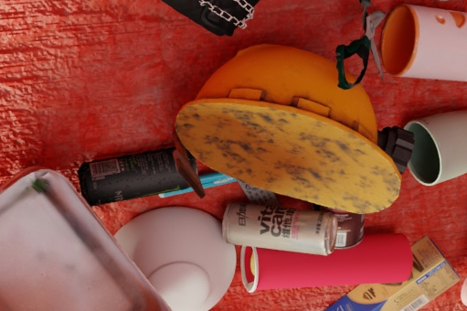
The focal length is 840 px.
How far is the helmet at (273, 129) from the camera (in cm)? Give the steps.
Edges: (178, 111), (400, 189)
Actual size across the line of sight ≈ 26.3 cm
Size in the image = √((400 - 178)² + (189 - 111)²) = 235 px
Distance from the camera = focal length · actual size / size in the image = 840 · 26.3 / 235 = 94.0 cm
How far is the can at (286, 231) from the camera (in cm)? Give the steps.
Edges: (221, 222), (336, 234)
Actual size across the line of sight ≈ 14.3 cm
Size in the image = √((336 - 221)² + (234 - 222)²) = 116 px
Distance from the camera = focal length · actual size / size in the image = 840 · 14.3 / 116 = 103.6 cm
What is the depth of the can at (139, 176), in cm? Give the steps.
Edges: (79, 185), (176, 168)
Actual size across the line of sight ≈ 11.7 cm
Size in the image = √((176 - 79)² + (185 - 168)²) = 98 px
Distance from the camera = focal length · actual size / size in the image = 840 · 11.7 / 98 = 100.3 cm
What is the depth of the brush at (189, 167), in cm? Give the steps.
Edges: (172, 129), (205, 195)
Actual size across the line of sight ≈ 8.2 cm
Size in the image = √((205 - 172)² + (195 - 129)²) = 74 px
Distance from the camera = focal length · actual size / size in the image = 840 · 8.2 / 74 = 93.1 cm
